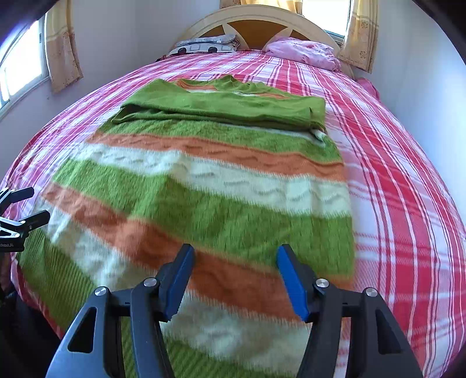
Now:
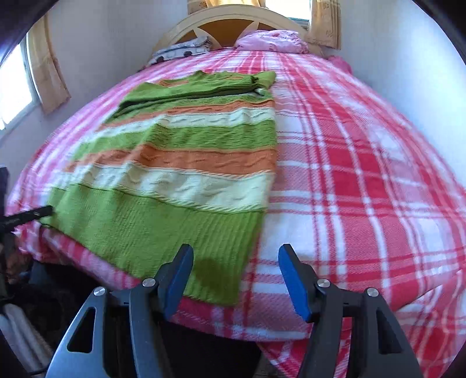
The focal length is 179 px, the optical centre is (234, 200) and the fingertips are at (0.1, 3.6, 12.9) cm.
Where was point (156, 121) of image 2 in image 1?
[167, 164]
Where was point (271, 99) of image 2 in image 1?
[340, 162]
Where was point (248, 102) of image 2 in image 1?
[311, 161]
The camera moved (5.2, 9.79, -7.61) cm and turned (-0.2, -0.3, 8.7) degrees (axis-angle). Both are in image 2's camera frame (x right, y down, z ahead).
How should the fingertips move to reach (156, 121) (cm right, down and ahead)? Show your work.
Same point in image 1: (167, 164)
Lens distortion: too large to triangulate
Depth ≈ 24.2 cm
Right of the camera ≈ -12.1 cm
Down from the camera ≈ -12.5 cm
From the fingertips = (right, down, depth) − fingertips = (-12.1, -12.5, 24.2) − (0.1, 3.6, 12.9) = (-12.2, -16.1, 11.3) cm
Between the fingers? no
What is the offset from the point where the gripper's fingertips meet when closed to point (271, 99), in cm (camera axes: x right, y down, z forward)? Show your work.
Same point in image 1: (340, 162)
Lens distortion: too large to triangulate
Depth ≈ 24.6 cm
Right of the camera ≈ 5.9 cm
Down from the camera ≈ -15.9 cm
From the fingertips = (right, down, depth) − fingertips = (5.9, -15.9, 24.6) − (0.1, 3.6, 12.9) = (5.8, -19.5, 11.7) cm
Between the fingers? no
